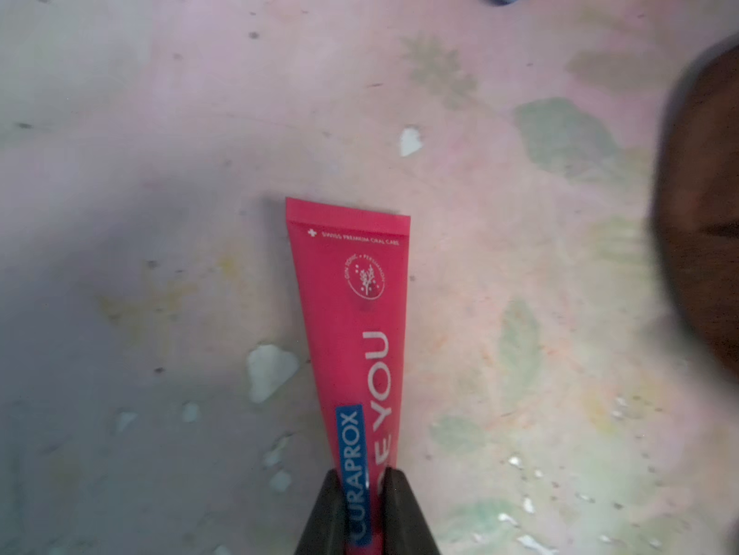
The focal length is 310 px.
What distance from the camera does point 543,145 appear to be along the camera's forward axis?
0.423ft

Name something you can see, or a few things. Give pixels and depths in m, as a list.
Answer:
- red toothpaste tube (353, 311): 0.096 m

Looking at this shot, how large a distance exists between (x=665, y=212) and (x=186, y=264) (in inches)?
7.40

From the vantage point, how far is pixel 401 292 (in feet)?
0.356

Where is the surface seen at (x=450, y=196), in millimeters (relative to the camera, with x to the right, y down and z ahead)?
(32, -30, 124)

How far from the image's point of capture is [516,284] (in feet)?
0.399

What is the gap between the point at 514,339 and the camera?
11.9 centimetres

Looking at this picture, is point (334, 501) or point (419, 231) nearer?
point (334, 501)

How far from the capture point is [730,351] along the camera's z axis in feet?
0.385

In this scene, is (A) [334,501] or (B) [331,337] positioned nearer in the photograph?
(A) [334,501]

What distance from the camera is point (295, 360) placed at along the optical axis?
11.3cm

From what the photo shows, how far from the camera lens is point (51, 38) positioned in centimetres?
12.1

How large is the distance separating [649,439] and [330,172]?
157mm

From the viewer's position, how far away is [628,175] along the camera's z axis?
0.130m

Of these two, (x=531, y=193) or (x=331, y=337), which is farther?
(x=531, y=193)

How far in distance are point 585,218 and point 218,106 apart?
5.95 inches

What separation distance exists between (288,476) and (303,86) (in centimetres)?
13.9

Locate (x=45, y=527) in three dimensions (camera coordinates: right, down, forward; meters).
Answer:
(-0.111, 0.080, 0.101)
